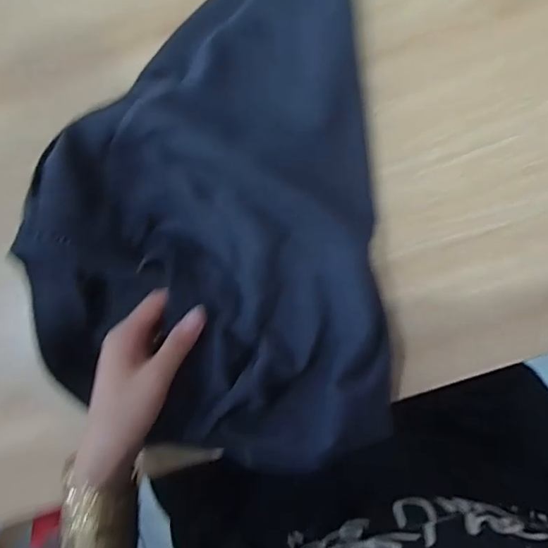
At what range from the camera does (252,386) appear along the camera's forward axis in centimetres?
36.3

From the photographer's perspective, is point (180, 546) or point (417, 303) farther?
point (180, 546)

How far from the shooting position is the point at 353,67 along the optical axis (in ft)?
1.24

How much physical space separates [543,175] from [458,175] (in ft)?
0.21

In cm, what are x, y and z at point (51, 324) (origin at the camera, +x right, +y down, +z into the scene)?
(-17.6, 3.9, 38.1)

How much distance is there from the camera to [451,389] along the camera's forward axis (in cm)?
41.6

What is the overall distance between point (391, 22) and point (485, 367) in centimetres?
28.1

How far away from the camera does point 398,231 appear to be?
1.274 feet

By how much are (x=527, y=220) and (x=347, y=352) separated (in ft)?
0.57

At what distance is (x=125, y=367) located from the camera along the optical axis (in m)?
0.34

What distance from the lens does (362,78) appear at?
0.38 metres

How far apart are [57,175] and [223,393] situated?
208 millimetres

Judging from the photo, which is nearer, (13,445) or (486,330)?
(486,330)

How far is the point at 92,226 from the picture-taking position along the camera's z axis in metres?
0.39

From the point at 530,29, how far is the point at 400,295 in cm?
23.6

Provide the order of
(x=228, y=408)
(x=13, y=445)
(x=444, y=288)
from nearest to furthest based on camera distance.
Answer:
1. (x=228, y=408)
2. (x=444, y=288)
3. (x=13, y=445)

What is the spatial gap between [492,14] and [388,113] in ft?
0.38

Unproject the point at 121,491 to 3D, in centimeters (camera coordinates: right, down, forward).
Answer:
(-10.4, 14.5, 34.2)

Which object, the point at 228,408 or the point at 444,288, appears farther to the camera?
the point at 444,288

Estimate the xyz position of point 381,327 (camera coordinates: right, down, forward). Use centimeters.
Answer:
(8.1, 3.8, 37.9)

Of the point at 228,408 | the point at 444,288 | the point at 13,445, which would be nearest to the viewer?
the point at 228,408

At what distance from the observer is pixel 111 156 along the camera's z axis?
1.225 feet

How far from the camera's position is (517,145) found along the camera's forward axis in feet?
1.26
